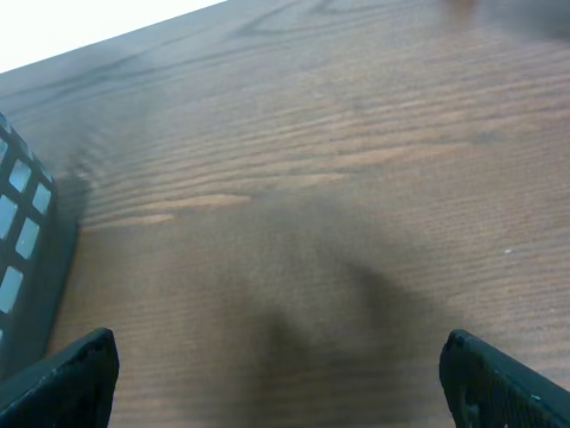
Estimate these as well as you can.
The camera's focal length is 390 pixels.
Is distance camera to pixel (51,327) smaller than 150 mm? No
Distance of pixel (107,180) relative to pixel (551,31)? It comes to 391 mm.
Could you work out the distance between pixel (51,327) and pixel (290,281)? Roughly 165 mm.
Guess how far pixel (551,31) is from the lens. The camera is 316 mm from pixel (551,31).
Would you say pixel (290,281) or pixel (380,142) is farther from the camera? The more distant is pixel (380,142).
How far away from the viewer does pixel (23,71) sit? That's 508 mm.
